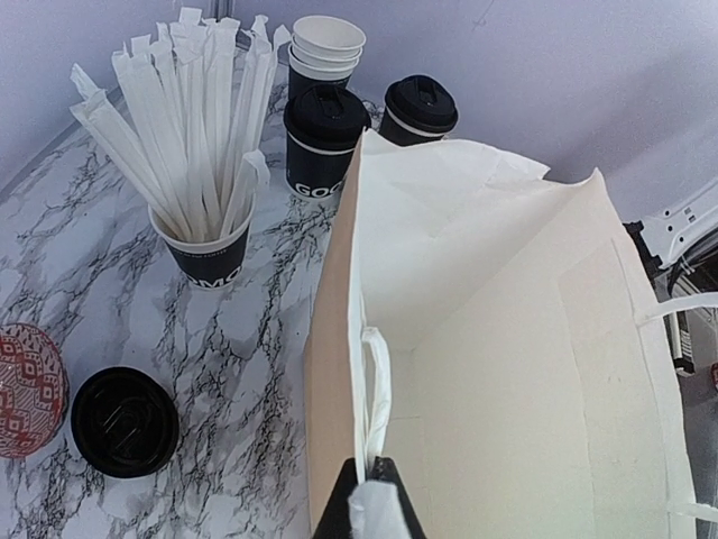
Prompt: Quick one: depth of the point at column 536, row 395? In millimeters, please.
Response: 174 millimeters.

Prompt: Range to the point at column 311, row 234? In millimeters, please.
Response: 416 millimeters.

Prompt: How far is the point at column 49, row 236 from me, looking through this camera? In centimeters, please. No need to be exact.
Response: 33 centimeters.

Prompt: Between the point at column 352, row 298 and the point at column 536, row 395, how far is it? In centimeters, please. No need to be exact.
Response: 13 centimeters.

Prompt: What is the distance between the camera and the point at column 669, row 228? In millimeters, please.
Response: 331 millimeters.

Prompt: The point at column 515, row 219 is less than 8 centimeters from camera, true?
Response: No.

